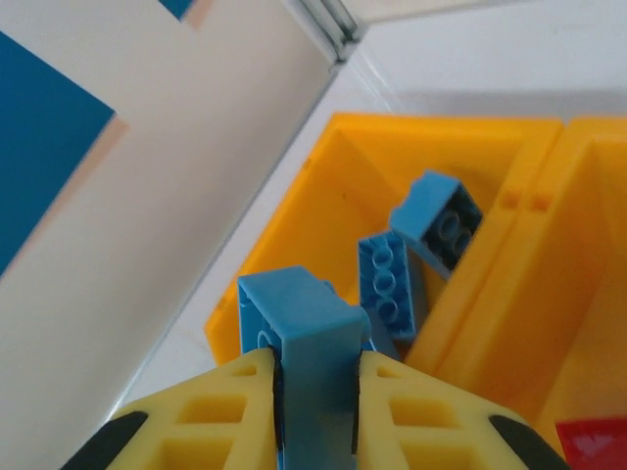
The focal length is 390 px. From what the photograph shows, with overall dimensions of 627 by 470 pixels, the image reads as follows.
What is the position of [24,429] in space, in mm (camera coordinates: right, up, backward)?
(-297, -200, -394)

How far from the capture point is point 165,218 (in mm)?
416

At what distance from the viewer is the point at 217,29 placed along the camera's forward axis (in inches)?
15.32

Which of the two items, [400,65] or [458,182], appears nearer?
[458,182]

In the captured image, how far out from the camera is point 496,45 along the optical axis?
275 mm

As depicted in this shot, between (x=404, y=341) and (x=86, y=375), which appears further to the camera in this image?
(x=86, y=375)

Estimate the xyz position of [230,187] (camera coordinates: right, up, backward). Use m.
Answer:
(-0.094, 0.056, -0.449)

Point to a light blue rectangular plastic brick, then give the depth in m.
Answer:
(302, 328), 0.079 m

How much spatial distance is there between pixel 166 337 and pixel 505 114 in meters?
0.34

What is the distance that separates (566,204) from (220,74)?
37.2cm

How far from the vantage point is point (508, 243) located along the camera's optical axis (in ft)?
0.40

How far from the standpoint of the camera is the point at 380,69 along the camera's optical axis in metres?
0.35

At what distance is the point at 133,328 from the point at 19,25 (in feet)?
0.99

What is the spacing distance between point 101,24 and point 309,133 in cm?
20.3

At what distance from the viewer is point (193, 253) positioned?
17.54 inches

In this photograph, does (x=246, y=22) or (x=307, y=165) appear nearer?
(x=307, y=165)

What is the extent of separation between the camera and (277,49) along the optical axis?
0.43 metres

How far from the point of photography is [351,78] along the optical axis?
37.5 centimetres
